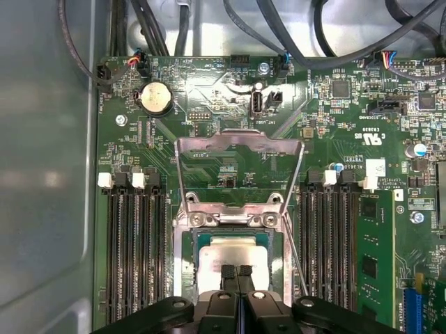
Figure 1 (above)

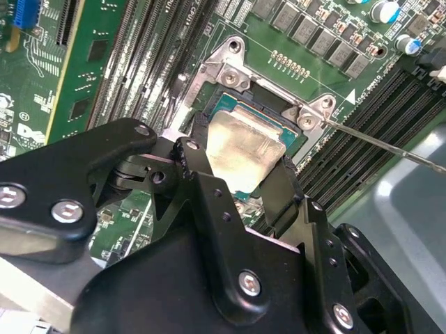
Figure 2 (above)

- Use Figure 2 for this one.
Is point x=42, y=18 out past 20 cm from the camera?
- No
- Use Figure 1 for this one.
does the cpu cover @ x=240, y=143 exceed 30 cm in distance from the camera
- No
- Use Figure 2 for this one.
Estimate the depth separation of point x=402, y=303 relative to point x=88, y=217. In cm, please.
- ~2 cm
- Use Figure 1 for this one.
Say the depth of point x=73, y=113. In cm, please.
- ~16 cm
